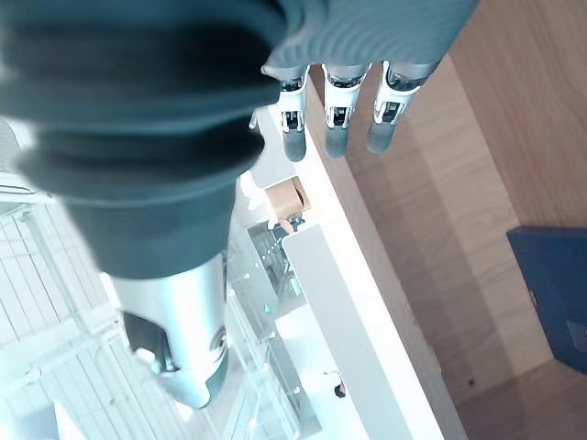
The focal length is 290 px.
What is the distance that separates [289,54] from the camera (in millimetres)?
74

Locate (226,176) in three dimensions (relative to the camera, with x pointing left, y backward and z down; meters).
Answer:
(0.011, -0.061, -0.012)

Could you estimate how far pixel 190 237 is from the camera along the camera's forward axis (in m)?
0.068

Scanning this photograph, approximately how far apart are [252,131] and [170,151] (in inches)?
0.82

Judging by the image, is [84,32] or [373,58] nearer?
[84,32]

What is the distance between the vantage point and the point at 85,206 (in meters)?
0.060

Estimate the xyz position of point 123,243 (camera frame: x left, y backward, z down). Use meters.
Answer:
(0.035, -0.065, 0.002)

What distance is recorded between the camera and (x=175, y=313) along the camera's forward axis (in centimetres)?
7.7

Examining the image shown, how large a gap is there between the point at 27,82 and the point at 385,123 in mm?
144

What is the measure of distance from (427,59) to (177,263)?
0.087 meters

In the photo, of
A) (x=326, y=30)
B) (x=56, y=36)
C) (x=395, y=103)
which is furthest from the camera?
(x=395, y=103)

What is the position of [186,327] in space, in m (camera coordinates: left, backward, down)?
(0.026, -0.080, 0.026)

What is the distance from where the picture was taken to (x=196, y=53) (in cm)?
4.9

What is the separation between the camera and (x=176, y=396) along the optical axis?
91mm

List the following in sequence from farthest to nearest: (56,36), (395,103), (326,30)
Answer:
(395,103) > (326,30) > (56,36)

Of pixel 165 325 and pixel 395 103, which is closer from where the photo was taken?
pixel 165 325

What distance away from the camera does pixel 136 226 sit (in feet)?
0.206

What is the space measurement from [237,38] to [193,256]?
0.047m

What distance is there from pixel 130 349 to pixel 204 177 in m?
0.059

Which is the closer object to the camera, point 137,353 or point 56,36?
point 56,36

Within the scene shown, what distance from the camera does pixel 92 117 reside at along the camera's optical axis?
0.156ft

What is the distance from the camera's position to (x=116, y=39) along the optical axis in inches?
1.75
